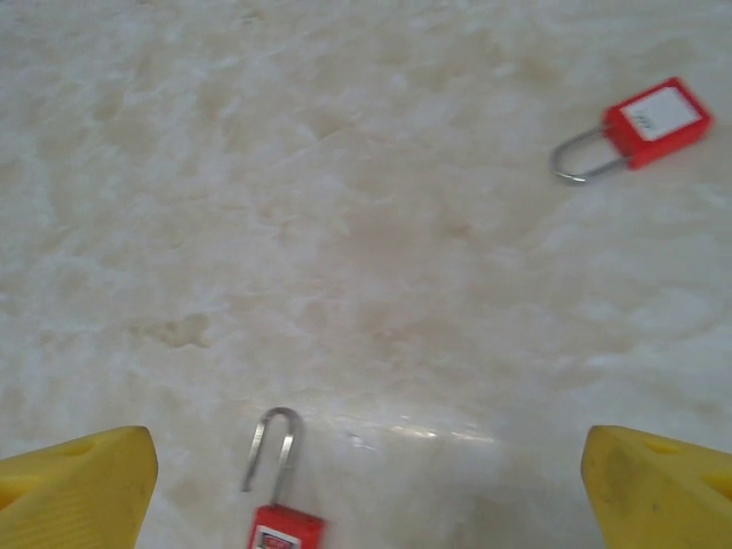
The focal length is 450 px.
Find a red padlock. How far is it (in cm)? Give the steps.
Location: (657, 122)
Edge pixels: (614, 105), (643, 165)
Size in pixels = sqrt((643 - 614)^2 + (165 - 105)^2) = 67 px
Actual size ≈ 4.1 cm
Depth = focal length * actual size / size in pixels = 450 * 4.1 / 67 = 27.5 cm
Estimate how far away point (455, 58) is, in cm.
34.7
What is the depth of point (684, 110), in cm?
26.2
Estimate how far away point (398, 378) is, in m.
0.286
